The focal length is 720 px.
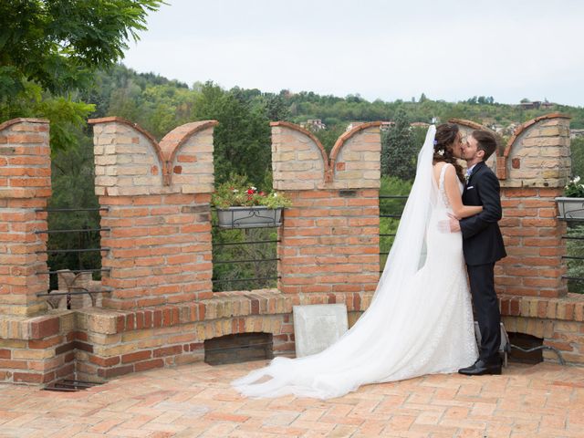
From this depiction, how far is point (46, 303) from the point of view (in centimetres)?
584

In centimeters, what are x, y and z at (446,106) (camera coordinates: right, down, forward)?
(935, -681, 4325)

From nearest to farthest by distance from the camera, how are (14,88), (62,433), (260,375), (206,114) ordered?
(62,433), (260,375), (14,88), (206,114)

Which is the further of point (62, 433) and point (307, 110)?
point (307, 110)

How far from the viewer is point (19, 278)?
555cm

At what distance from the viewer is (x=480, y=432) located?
165 inches

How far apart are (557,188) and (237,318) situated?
290 cm

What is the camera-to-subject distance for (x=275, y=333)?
6.19m

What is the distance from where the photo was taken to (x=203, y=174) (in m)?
6.00

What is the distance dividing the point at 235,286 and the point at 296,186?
22.9 meters

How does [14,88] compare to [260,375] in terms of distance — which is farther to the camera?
[14,88]

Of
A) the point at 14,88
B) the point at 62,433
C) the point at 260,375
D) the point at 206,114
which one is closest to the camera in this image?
the point at 62,433

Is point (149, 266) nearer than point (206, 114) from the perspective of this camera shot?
Yes

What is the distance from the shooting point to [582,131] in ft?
101

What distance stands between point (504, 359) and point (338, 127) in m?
31.5

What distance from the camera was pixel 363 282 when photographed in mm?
6324

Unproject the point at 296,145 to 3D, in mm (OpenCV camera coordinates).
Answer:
(35, -627, 6102)

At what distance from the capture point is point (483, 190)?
17.9 ft

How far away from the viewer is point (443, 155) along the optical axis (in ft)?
18.7

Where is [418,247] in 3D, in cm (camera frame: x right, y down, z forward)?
(99, 23, 561)

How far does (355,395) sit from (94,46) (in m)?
8.73

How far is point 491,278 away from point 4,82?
7358mm

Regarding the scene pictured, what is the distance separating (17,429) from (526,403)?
3.27 m
